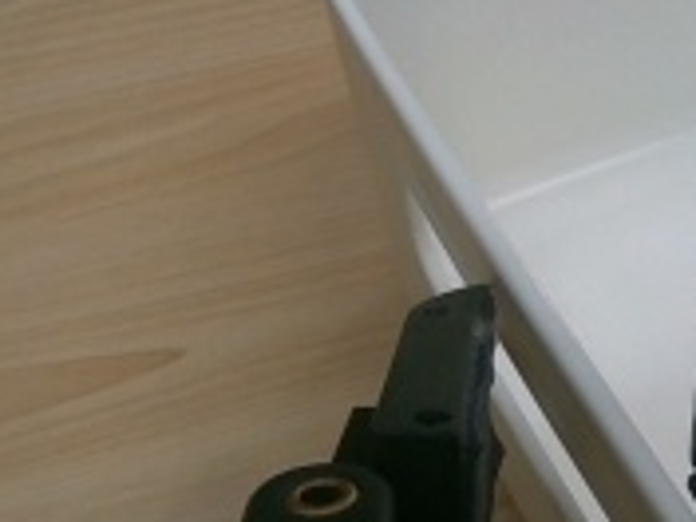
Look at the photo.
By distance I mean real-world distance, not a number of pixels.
dist point (x=361, y=496) to point (x=476, y=61)? Use a full sentence. Answer: A straight line from point (x=361, y=496) to point (x=476, y=61) would be 14.9 cm long.
how far away is point (x=361, y=492) from point (x=603, y=124)
Use a full sentence. Answer: The distance from point (x=603, y=124) to point (x=361, y=492) is 17.0 cm.
Is point (x=361, y=492) farther from the camera than point (x=662, y=45)? (yes/no) Answer: no
What's the distance between point (x=607, y=17) and point (x=662, y=45)? Use a full sentence. Answer: Point (x=662, y=45) lies at a distance from point (x=607, y=17) of about 1.9 cm.
